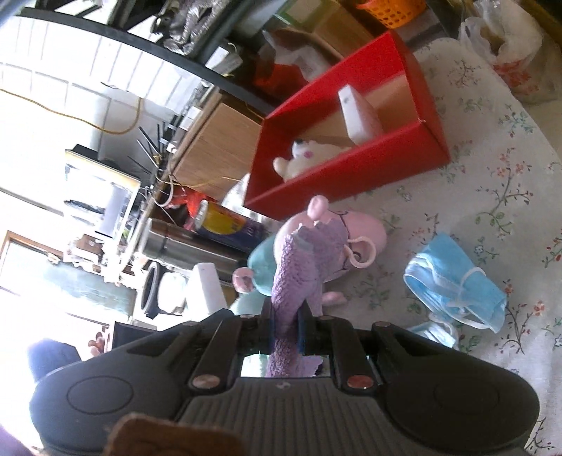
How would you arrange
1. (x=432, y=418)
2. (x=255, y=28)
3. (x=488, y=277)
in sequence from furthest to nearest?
(x=255, y=28) > (x=488, y=277) > (x=432, y=418)

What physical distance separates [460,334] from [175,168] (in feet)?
3.080

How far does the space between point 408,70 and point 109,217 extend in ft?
5.948

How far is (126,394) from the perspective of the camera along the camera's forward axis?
4.5cm

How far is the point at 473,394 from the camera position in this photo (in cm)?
4.2

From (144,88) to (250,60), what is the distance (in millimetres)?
516

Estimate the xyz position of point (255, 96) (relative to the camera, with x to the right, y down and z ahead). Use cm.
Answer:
(-7.5, -39.6, 62.4)

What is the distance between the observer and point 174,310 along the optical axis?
1.175 feet

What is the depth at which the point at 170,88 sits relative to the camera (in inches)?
34.13

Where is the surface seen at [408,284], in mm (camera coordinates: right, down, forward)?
(105, 34, 201)

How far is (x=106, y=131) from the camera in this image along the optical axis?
1.036m

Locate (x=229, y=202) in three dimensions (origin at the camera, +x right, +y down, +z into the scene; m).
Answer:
(-0.122, -0.095, 0.586)

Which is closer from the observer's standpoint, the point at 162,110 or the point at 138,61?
the point at 138,61

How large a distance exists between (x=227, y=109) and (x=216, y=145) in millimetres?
151

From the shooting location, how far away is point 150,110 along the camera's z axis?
101.0 cm

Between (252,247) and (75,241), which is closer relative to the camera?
(252,247)

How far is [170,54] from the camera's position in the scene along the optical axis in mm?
475

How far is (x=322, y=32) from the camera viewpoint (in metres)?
0.512

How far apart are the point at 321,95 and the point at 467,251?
0.309 meters

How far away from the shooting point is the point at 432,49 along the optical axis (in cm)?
24.2

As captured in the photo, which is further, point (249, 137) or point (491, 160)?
point (249, 137)

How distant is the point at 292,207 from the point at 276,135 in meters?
0.161

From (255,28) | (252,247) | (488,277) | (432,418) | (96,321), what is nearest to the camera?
(432,418)
